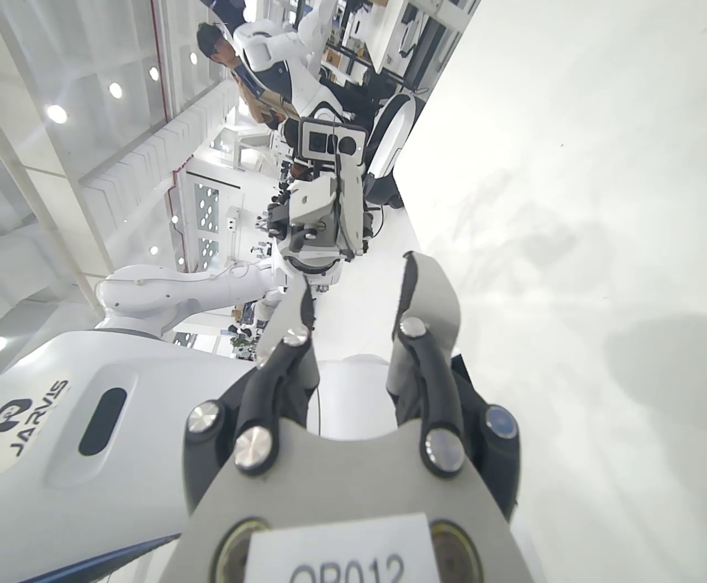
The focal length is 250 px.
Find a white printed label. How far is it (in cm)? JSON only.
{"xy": [391, 549], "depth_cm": 4.4}
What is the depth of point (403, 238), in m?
1.94
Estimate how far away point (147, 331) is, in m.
0.44
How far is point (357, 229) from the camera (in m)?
0.16
